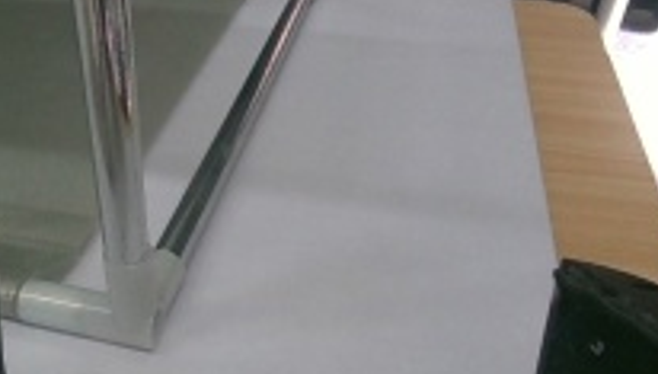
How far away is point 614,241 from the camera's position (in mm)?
244

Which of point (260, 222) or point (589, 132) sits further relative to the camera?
point (589, 132)

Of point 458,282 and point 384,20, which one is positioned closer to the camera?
point 458,282

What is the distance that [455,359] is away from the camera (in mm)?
173

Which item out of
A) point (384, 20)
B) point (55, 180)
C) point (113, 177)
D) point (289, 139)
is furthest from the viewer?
point (384, 20)

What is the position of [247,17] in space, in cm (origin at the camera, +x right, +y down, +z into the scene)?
(-4.1, -8.1, 34.5)

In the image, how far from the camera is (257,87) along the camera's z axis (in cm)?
27.1

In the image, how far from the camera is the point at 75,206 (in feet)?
0.670

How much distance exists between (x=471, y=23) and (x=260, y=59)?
0.406 ft

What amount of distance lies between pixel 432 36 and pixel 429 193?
13.4 cm

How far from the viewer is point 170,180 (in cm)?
22.3

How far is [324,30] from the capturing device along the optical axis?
348 millimetres

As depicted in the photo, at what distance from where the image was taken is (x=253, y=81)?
0.908ft

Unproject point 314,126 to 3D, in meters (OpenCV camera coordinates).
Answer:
(-0.007, -0.022, 0.266)

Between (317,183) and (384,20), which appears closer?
(317,183)

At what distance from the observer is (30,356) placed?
15.6cm

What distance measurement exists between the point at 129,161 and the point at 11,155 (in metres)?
0.112

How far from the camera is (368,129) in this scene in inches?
10.55

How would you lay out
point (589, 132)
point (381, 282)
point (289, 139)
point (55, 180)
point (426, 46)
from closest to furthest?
point (381, 282)
point (55, 180)
point (289, 139)
point (589, 132)
point (426, 46)

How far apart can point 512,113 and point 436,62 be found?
1.97 inches

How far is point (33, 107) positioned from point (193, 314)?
0.424 feet

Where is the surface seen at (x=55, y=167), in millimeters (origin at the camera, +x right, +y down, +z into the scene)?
(-91, -7, 222)

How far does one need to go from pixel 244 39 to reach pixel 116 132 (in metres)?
0.198
